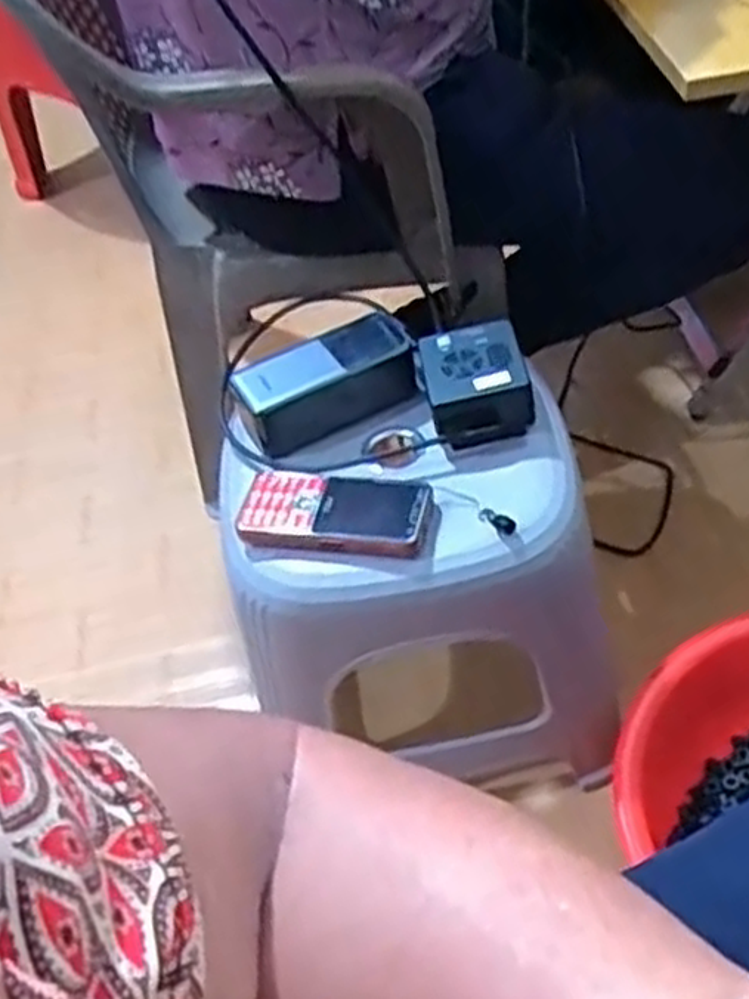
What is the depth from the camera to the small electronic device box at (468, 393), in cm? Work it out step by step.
Opposite edges: (463, 327), (490, 441)
Actual span across the view ≈ 8.7 cm
Span in pixels = √((490 - 463)² + (441 - 327)²) = 117 px
Focal length ≈ 990 px
Depth = focal length × actual span / span in pixels = 990 × 8.7 / 117 = 73.6 cm
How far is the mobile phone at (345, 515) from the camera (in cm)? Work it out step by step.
Opposite edges: (239, 507), (428, 521)
Actual span across the view ≈ 12.9 cm
Span in pixels = √((428 - 239)² + (521 - 507)²) = 190 px
Depth = focal length × actual span / span in pixels = 990 × 12.9 / 190 = 67.2 cm
